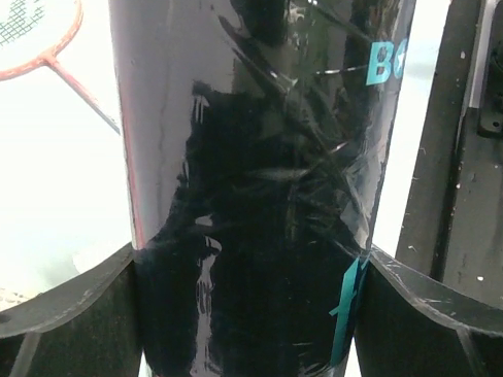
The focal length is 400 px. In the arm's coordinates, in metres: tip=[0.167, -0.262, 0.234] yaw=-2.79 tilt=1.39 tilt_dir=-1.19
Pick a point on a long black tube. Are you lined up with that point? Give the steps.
Long black tube: at (255, 149)
Spot straight below the gripper: (253, 241)
Error right in the picture: about 0.010 m
Error up in the picture: about -0.009 m (as if seen from straight overhead; perspective puts the point's pixel above the landing spot)
Picture right, in the arm's axes = (cos(yaw), sin(yaw)) = (cos(-2.79), sin(-2.79)) = (-0.939, -0.344)
Picture up, in the arm's axes = (-sin(yaw), cos(yaw)) = (0.344, -0.939)
Move = error right * picture right + error up * picture up = 0.010 * (-0.939, -0.344) + (-0.009) * (0.344, -0.939) = (-0.012, 0.005) m
Target = tip + move = (0.167, -0.262) + (-0.012, 0.005) = (0.155, -0.257) m
Distance to move = sqrt((-0.012)^2 + 0.005^2) = 0.013 m
Lined up (within 0.02 m)? 0.013 < 0.02, so yes
